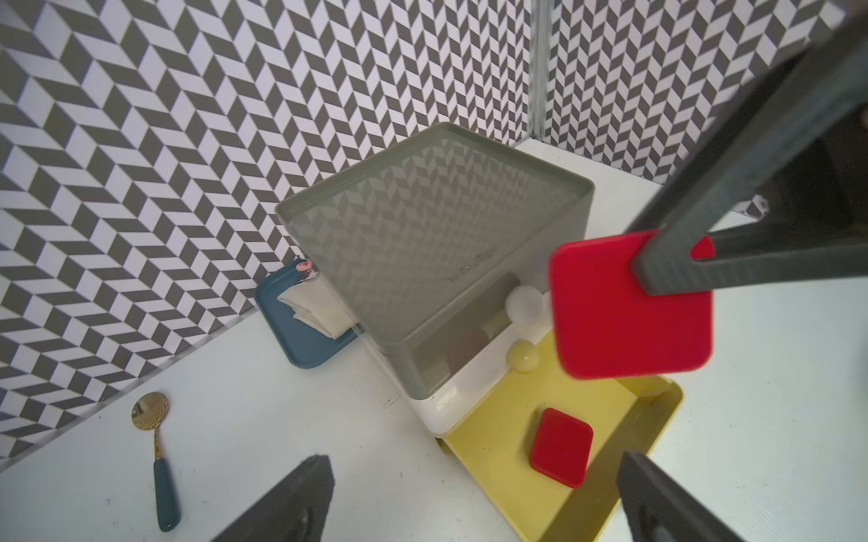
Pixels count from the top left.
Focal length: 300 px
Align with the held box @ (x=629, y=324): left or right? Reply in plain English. Pretty sure it's right.
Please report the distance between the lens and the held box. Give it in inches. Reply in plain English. 4.5 in.
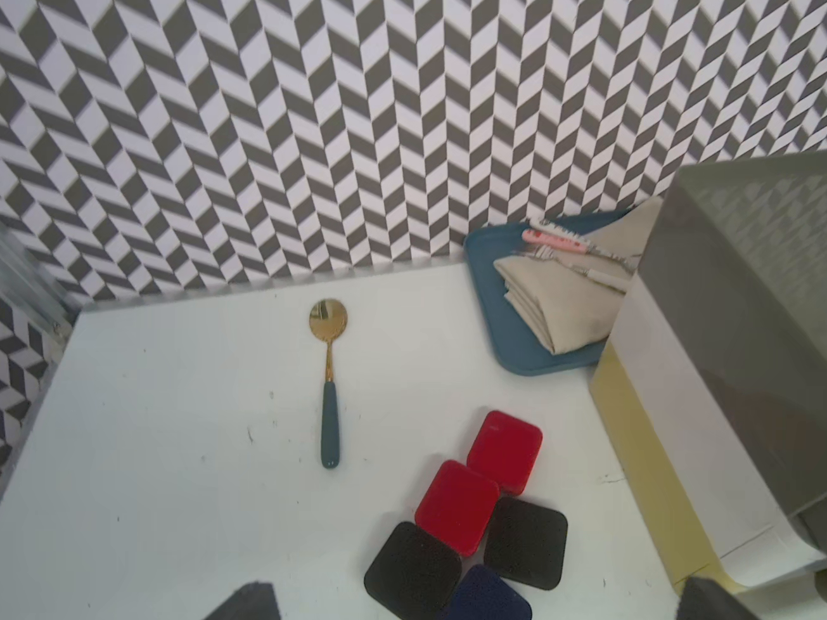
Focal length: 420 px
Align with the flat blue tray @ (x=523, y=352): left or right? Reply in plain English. Pretty sure it's right.
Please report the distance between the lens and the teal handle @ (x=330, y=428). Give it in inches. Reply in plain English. 15.6 in.
